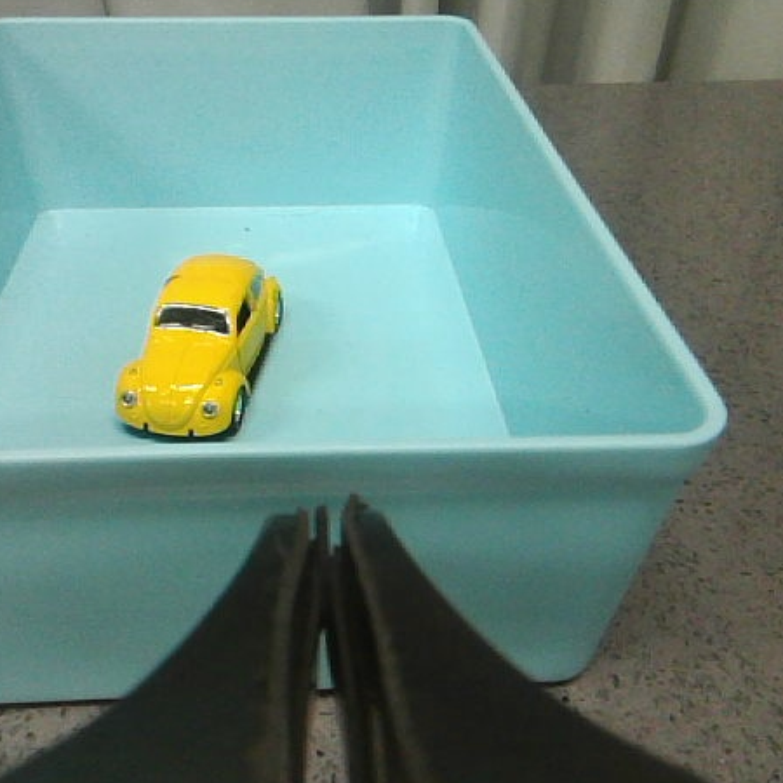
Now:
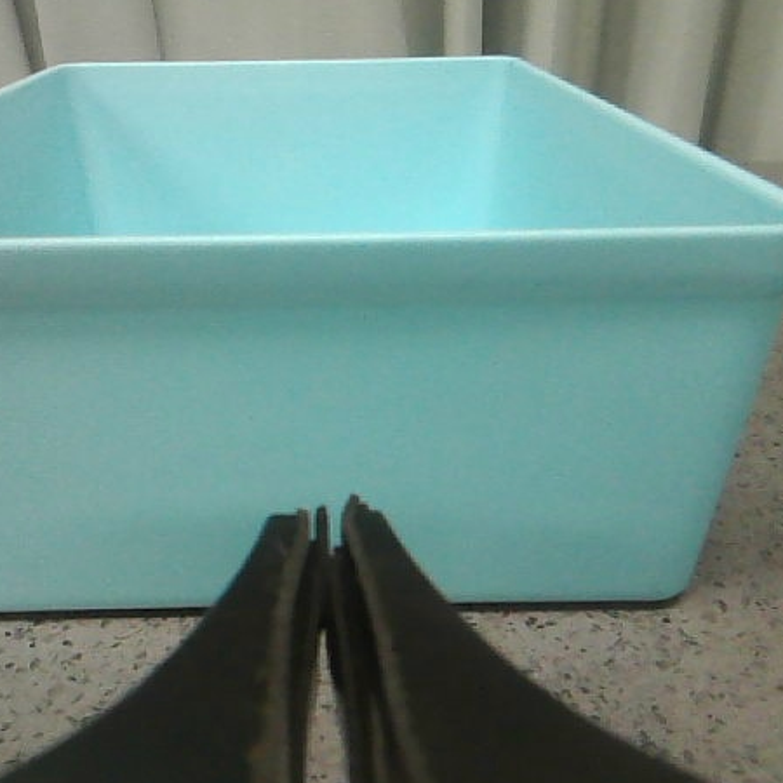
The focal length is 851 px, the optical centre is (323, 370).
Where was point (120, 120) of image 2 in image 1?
[54, 80]
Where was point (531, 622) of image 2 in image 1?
hidden
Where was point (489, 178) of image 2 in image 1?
[440, 144]
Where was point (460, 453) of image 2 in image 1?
hidden
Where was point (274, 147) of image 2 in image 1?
[218, 108]
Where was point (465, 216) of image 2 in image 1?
[415, 179]
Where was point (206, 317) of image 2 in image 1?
[145, 507]
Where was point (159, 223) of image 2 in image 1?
[101, 184]
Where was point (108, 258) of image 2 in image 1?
[47, 470]
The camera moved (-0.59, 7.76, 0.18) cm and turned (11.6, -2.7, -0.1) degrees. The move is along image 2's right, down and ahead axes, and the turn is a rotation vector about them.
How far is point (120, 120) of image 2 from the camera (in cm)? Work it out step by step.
Same point in image 1: (54, 80)
Lens distortion: small
Corrected for the turn = (54, 80) rotated by (-11.6, 2.7, 0.1) degrees = (109, 264)
Disparity in y = 264 - 120 = 144 px
Pixels from centre = 264 - 370 = -106 px
Depth = (focal length · move down - pixels from centre · move ahead) / disparity = (851 · 7.76 - (-106) · 0.18) / 144 = (6603.76 - (-19.08)) / 144 = 6622.84 / 144 = 46.0 cm
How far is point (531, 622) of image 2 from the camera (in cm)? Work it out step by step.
Same point in image 1: hidden, so can't triangulate
Depth by eye ≈ 21.5 cm
